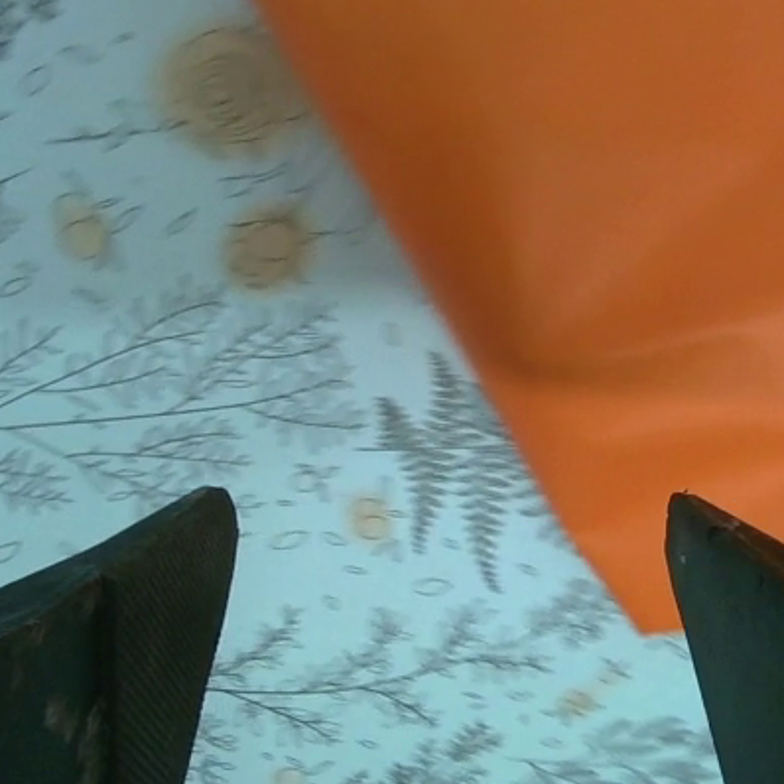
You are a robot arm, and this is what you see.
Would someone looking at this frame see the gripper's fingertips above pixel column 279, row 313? no
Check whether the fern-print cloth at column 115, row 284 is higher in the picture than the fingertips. yes
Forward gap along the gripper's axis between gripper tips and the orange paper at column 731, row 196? 0.090 m
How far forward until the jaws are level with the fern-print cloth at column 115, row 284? 0.069 m
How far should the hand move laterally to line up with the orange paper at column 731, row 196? 0.073 m right
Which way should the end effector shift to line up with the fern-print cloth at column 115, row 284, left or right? left
